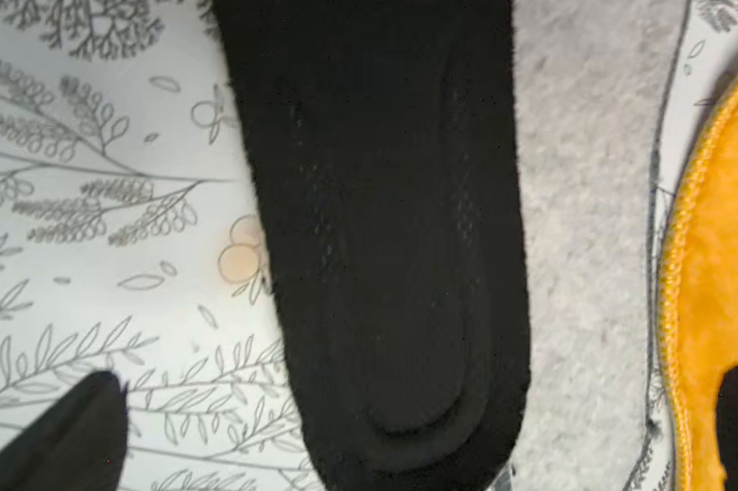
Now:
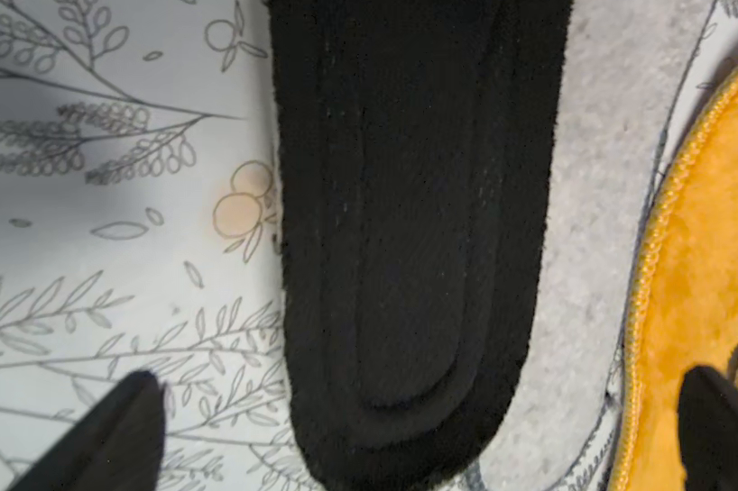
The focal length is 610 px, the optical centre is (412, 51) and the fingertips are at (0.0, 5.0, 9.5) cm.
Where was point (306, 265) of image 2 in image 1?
[299, 303]
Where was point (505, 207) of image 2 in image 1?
[484, 238]
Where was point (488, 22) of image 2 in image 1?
[439, 74]
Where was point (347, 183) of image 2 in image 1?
[328, 228]
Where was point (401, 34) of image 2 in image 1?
[356, 95]
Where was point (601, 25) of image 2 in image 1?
[560, 61]
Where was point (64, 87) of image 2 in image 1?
[84, 170]
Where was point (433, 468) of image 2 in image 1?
out of view
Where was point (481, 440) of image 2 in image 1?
[496, 464]
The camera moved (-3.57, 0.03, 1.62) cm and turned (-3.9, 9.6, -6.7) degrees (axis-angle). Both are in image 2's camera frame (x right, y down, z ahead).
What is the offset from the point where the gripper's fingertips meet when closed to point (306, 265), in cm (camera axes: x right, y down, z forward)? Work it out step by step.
Same point in image 1: (299, 303)
Lens distortion: small
With the camera's turn undone = (299, 303) rotated by (3.9, -9.6, 6.7) degrees = (166, 246)
Disparity in x = 166 - 306 = -140 px
Pixels from centre = 166 - 412 = -246 px
Depth = (focal length × move right - pixels from centre × move ahead) / disparity = (610 × (-3.57) - (-246) × 1.62) / (-140) = (-2177.7 - (-398.52)) / (-140) = -1779.18 / (-140) = 12.7 cm
Right of the camera ≈ -2.2 cm
Down from the camera ≈ 4.2 cm
Offset = (right, down, depth) - fingertips = (-2.2, 4.2, 12.7) - (0.0, 5.0, 9.5) = (-2.2, -0.8, 3.2) cm
Would the fingertips close on that exact spot? no
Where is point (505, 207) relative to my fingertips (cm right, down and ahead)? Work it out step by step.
Same point in image 1: (484, 238)
Lens distortion: small
With the camera's turn undone = (484, 238) rotated by (3.9, -9.6, 6.7) degrees = (362, 194)
Disparity in x = 362 - 505 = -143 px
Pixels from centre = 362 - 412 = -50 px
Depth = (focal length × move right - pixels from centre × move ahead) / disparity = (610 × (-3.57) - (-50) × 1.62) / (-143) = (-2177.7 - (-81)) / (-143) = -2096.7 / (-143) = 14.7 cm
Right of the camera ≈ 2.3 cm
Down from the camera ≈ 3.5 cm
Offset = (right, down, depth) - fingertips = (2.3, 3.5, 14.7) - (0.0, 5.0, 9.5) = (2.3, -1.5, 5.2) cm
Would the fingertips close on that exact spot? no
